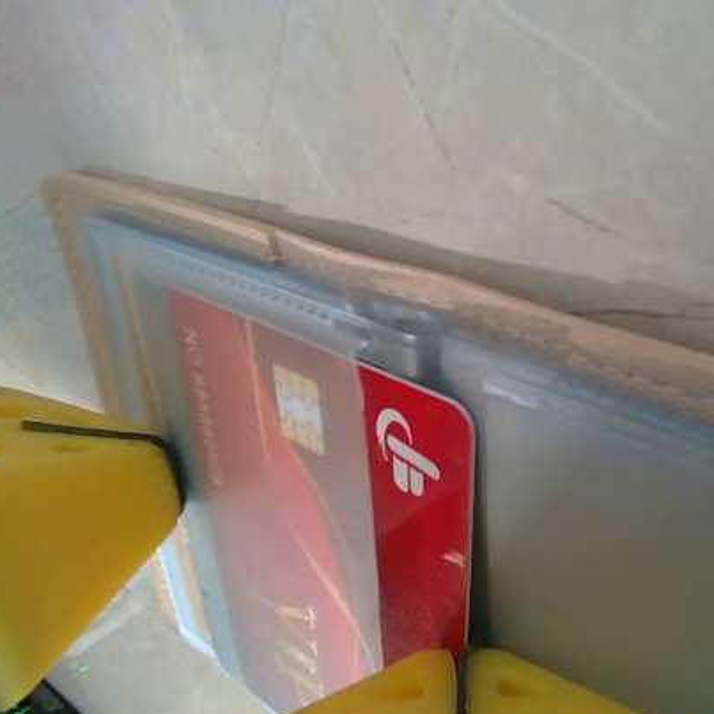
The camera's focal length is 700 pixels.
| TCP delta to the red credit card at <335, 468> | left by 1.7 cm, up by 2.6 cm, forward by 1.4 cm |
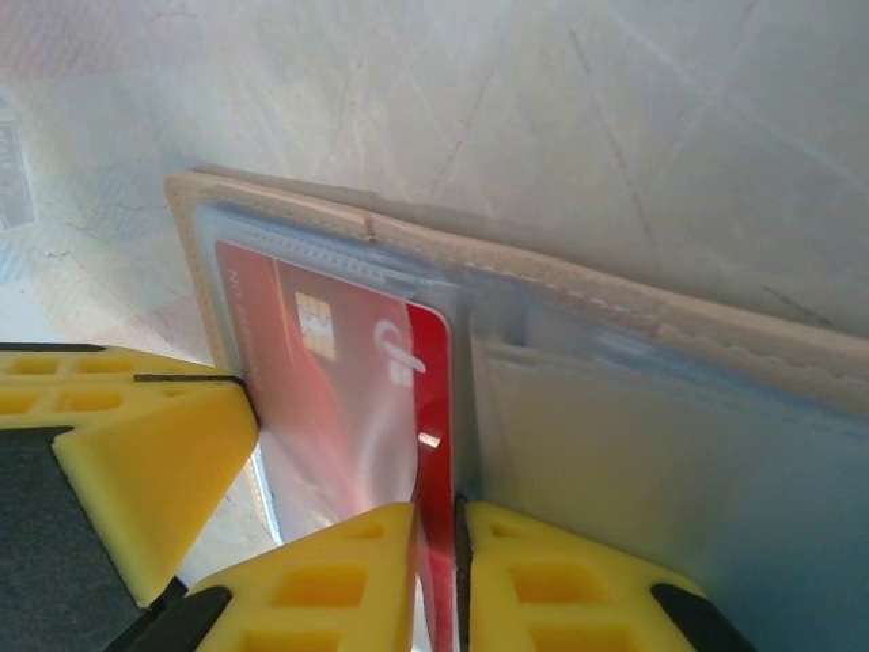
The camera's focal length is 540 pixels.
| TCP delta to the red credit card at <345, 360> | left by 1.5 cm, up by 2.8 cm, forward by 1.1 cm |
